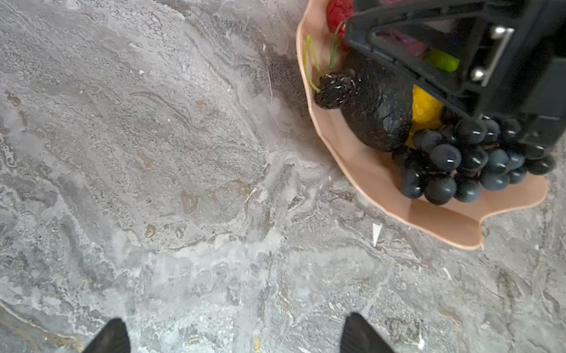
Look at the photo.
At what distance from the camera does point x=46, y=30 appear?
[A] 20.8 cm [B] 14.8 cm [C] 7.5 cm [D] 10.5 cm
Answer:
A
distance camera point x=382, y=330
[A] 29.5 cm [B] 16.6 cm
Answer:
A
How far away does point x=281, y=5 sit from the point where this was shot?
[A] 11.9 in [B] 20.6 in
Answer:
A
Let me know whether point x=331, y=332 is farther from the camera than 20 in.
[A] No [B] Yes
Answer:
A
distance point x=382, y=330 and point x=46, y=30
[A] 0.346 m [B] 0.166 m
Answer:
A
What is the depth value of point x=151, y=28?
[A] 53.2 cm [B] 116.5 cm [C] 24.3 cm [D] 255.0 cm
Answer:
C
